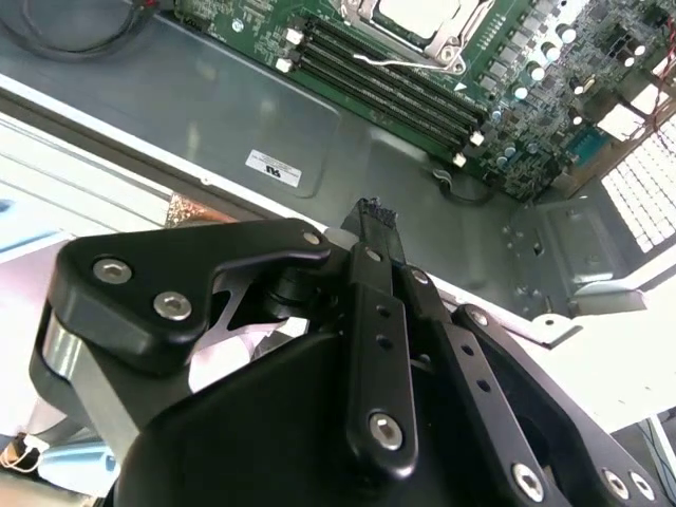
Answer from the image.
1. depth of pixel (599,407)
Depth: 54.7 centimeters.
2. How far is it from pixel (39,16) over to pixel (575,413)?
Approximately 29.1 centimeters.
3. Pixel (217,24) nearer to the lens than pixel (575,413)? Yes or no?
no
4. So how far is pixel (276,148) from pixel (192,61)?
About 8.7 centimeters, straight-line.
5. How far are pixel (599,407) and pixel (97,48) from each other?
65.7 centimeters or so.
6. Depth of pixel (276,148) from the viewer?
Around 24.5 centimeters.
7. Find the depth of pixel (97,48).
Depth: 22.2 centimeters.
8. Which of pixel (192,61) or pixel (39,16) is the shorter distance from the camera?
It's pixel (39,16).
